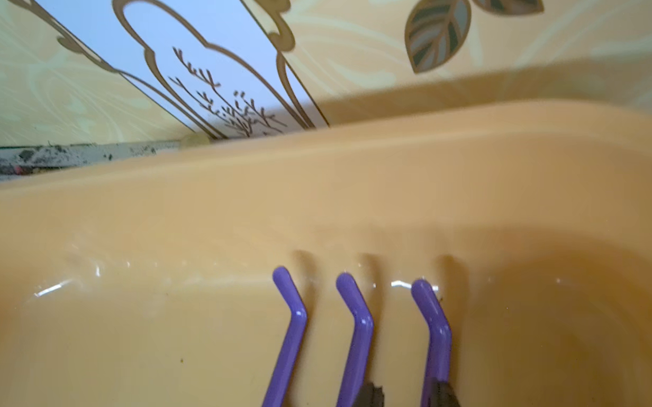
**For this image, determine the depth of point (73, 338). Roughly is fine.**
Around 216 millimetres.

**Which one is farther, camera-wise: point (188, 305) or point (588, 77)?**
Point (188, 305) is the more distant one.

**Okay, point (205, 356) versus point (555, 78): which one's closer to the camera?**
Looks like point (555, 78).

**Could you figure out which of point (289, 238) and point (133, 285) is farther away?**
Point (133, 285) is the farther one.

